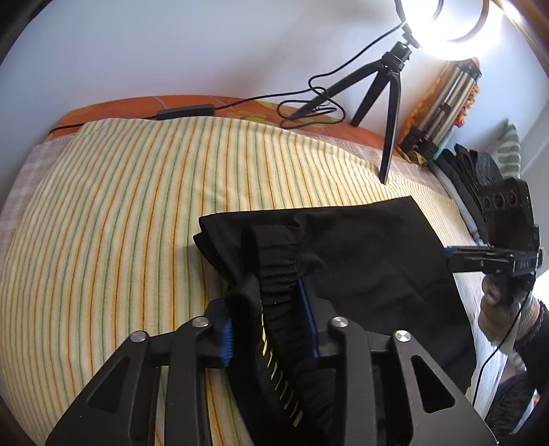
How far back from the lens is the tripod near (393, 104)? No need to be exact. -> About 8 in.
If I'm looking through this camera, how far away is the black pants near (371, 264)? No need to be exact. -> About 6 in.
Find the distance between pixel (358, 124) and the camera. No need to be exact. -> About 13 in.
Give me the depth of pixel (359, 301). No need to be exact. -> About 5 in.
Please identify which of the bed near (113, 206) and pixel (133, 325) is nearest the camera. -> Pixel (133, 325).
Give the depth of pixel (270, 292) relative to the camera. No need to be exact. -> About 4 in.
Work out how far pixel (114, 237) is from the camera's viewpoint. No need to be exact. -> About 4 in.
For this image, is the camera closer to pixel (166, 347) or not, when compared with pixel (226, 165)? -> Yes.
